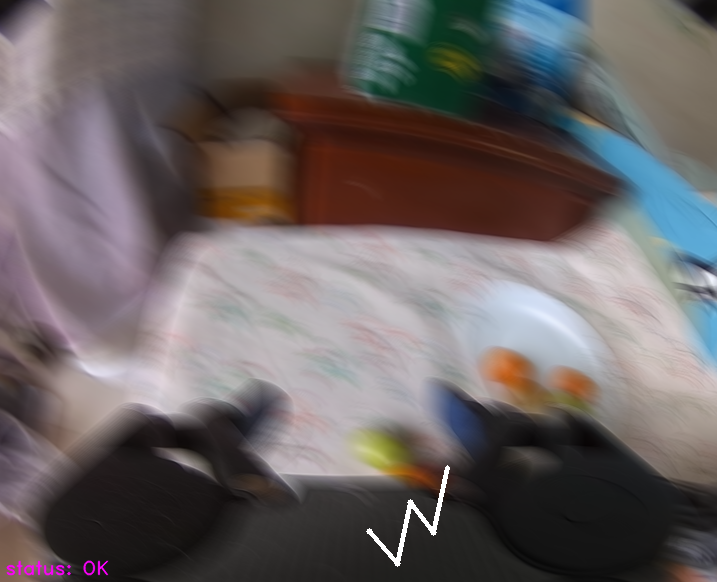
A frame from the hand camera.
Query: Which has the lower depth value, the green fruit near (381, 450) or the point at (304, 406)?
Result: the green fruit near (381, 450)
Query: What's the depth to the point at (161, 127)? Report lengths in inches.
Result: 13.1 inches
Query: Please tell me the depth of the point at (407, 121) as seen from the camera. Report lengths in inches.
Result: 11.1 inches
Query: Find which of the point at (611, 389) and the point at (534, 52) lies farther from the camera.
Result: the point at (534, 52)
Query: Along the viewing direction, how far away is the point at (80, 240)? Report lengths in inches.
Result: 13.3 inches
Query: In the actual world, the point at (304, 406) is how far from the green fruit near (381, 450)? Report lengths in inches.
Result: 2.8 inches
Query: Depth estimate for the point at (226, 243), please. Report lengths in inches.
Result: 13.6 inches
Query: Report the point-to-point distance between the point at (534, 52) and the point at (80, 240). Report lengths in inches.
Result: 30.2 inches
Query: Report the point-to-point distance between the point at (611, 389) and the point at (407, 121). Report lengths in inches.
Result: 14.1 inches
